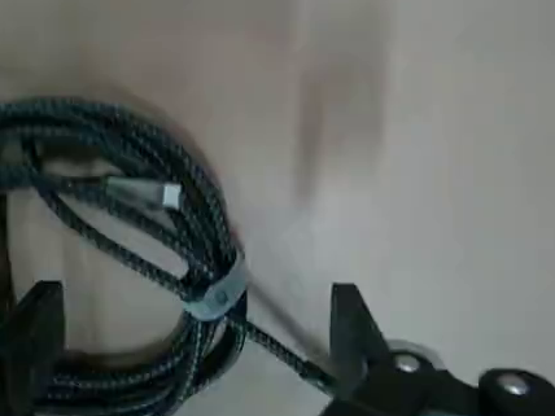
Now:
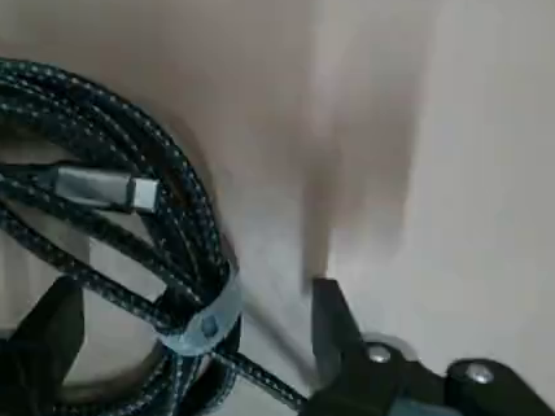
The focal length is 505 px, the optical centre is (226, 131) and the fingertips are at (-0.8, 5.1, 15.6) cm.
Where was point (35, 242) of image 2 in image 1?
[88, 233]
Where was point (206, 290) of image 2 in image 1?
[218, 269]
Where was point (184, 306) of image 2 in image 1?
[202, 280]
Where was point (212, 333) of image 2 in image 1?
[223, 301]
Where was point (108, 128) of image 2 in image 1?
[142, 148]
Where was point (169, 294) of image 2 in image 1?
[190, 271]
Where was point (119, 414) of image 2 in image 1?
[153, 373]
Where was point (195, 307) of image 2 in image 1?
[210, 281]
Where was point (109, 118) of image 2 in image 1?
[142, 141]
